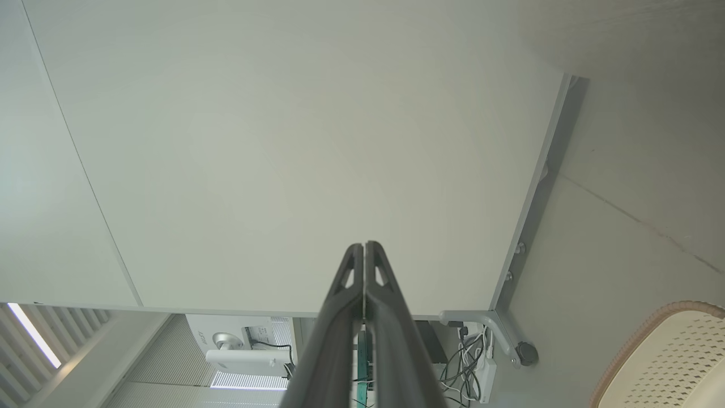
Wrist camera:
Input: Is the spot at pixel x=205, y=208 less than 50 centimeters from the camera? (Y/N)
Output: N.
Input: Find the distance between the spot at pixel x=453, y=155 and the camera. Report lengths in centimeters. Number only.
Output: 66.7
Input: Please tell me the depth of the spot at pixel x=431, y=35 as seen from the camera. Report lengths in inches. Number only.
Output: 22.1
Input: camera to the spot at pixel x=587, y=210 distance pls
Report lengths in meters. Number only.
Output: 0.585
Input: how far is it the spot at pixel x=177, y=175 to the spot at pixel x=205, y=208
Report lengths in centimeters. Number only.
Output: 10.2
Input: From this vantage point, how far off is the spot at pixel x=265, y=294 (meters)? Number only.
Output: 0.825
